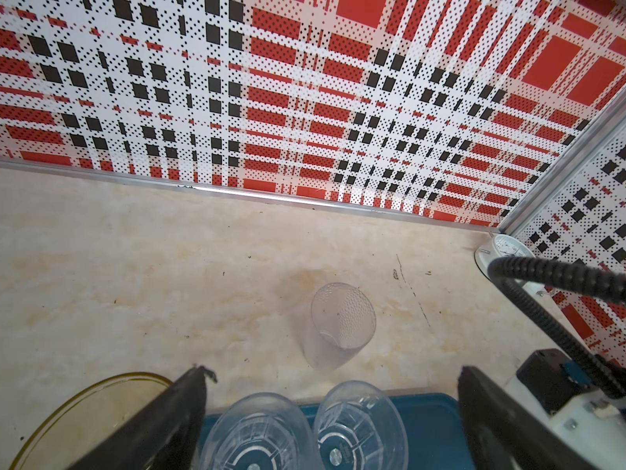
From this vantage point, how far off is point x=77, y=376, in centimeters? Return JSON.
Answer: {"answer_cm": 29.4}
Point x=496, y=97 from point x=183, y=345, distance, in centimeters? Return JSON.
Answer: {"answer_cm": 65.2}
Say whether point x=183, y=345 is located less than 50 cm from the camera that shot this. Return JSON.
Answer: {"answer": true}
